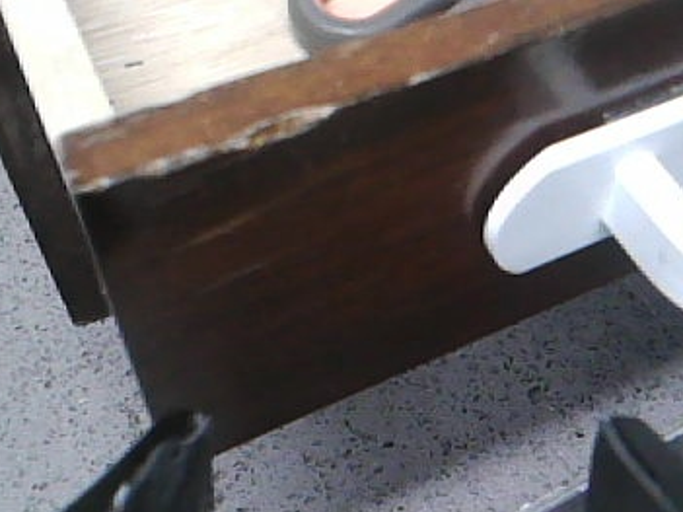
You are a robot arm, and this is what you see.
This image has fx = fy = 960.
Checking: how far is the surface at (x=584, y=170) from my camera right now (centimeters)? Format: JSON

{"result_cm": 13.8}

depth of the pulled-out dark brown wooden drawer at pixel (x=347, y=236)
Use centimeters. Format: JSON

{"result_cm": 13.4}

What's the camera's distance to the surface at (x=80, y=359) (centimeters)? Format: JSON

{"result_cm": 31.3}

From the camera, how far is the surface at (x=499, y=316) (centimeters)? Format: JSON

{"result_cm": 17.0}

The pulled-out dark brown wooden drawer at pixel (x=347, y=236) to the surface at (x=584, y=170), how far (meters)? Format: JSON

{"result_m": 0.036}

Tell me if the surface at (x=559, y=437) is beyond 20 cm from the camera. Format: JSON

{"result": true}

